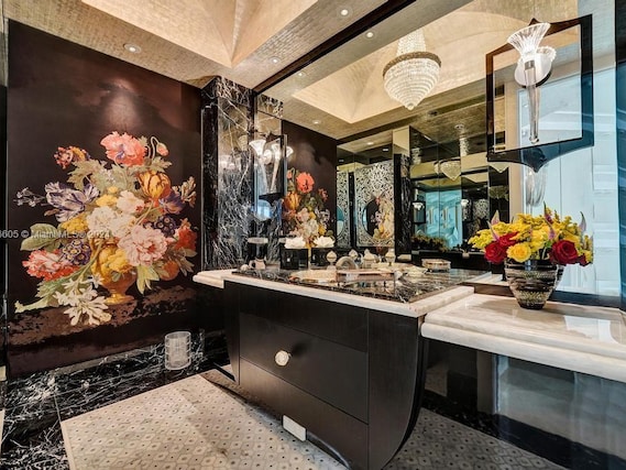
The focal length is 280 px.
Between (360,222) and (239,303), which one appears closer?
(239,303)

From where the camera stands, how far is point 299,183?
288 cm

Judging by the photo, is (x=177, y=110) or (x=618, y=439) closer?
(x=618, y=439)

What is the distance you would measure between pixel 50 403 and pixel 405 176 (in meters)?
3.07

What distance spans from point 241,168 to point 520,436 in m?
2.88

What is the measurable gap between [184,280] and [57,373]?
1085 mm

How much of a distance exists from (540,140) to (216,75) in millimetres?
2654

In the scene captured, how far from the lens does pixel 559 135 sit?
133cm

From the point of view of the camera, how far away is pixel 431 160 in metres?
1.98

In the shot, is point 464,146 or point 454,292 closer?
point 454,292

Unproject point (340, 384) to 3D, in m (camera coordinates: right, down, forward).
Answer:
(0.14, 0.72, 1.35)

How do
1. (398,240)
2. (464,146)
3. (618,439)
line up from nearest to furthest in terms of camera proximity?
1. (618,439)
2. (464,146)
3. (398,240)

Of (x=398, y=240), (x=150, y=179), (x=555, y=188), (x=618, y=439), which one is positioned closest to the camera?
(x=618, y=439)

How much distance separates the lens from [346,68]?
8.42 ft

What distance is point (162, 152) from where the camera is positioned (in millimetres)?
2647

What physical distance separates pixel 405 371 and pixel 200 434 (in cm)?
144

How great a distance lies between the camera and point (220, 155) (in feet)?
9.13

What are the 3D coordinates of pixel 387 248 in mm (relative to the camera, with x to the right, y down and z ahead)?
(584, 103, 2172)

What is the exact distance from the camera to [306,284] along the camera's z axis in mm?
1540

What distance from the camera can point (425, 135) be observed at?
2.02m

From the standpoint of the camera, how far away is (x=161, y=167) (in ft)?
8.65

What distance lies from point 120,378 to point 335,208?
91.8 inches

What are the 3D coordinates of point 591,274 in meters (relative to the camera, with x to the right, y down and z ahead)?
(1.26, 0.18, 1.25)
